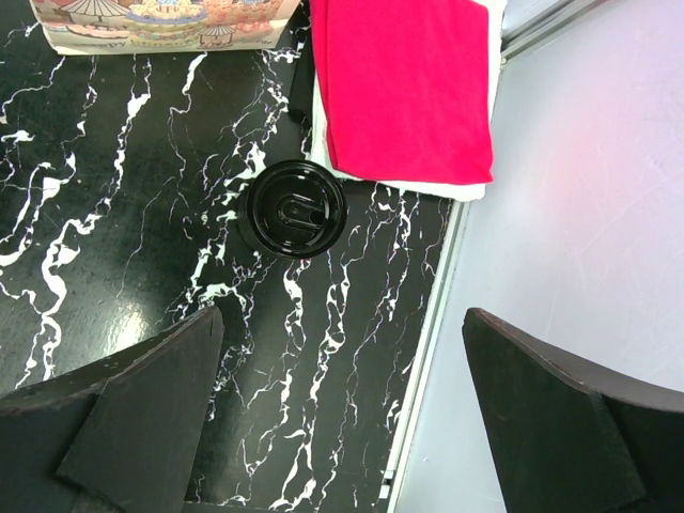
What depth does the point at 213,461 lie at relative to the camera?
42.3cm

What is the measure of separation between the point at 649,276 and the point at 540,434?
36.5cm

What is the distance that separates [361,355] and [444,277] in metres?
0.151

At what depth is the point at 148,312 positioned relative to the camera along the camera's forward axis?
402 millimetres

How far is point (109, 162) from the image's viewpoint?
392 mm

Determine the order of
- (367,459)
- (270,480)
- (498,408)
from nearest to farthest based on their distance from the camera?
(498,408) < (270,480) < (367,459)

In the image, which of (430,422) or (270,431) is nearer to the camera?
(270,431)

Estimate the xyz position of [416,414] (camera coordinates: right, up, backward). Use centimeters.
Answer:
(8.8, -19.3, -52.6)

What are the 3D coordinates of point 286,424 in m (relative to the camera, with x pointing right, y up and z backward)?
(-0.065, -0.179, -0.456)

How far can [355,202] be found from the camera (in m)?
0.498

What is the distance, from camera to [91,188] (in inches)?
15.16

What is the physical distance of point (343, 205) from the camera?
0.398 meters

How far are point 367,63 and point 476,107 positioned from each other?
154 mm

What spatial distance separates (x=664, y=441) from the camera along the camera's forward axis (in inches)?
2.18

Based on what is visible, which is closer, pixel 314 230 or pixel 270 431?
pixel 314 230

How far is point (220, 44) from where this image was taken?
0.420 metres

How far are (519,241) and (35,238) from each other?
51.3 centimetres
